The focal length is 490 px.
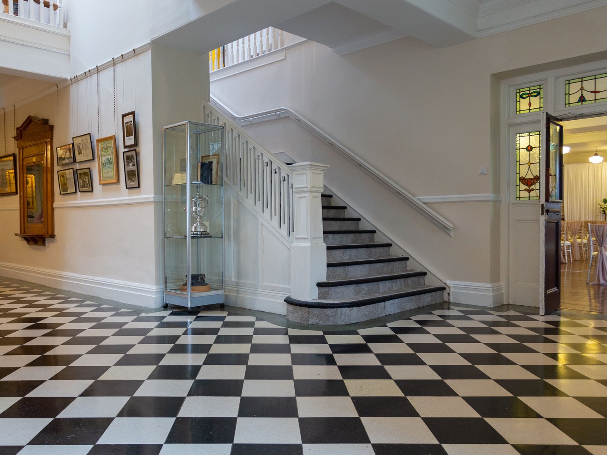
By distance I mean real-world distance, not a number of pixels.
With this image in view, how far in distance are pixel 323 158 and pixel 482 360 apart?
13.4ft

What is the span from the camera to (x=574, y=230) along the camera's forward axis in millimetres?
9530

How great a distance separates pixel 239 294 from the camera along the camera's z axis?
517cm

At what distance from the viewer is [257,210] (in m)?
4.98

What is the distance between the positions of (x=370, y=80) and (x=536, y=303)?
10.6 feet

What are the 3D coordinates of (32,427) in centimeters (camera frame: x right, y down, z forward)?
(-125, 92, 219)

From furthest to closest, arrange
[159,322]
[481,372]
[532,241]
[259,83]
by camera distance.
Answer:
[259,83] > [532,241] > [159,322] > [481,372]

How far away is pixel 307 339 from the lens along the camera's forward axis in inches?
151

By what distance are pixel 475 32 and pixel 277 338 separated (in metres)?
3.82

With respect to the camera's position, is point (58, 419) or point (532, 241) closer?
point (58, 419)

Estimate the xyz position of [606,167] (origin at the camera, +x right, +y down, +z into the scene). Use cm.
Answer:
(818, -163, 1391)

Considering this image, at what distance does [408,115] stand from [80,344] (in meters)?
4.30

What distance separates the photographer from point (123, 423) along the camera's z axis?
2.25 m

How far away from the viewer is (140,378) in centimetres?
287

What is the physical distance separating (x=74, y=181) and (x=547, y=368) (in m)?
5.76

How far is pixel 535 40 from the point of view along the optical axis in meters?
4.98

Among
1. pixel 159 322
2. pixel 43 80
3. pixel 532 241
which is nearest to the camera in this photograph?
pixel 159 322

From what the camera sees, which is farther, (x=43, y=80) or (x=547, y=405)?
(x=43, y=80)

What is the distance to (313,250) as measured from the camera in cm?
453

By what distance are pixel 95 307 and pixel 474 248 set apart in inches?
163

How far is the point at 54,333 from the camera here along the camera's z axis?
4.01 metres

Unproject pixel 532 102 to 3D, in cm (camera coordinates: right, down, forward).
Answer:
(237, -131, 530)

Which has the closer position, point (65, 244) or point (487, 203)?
point (487, 203)
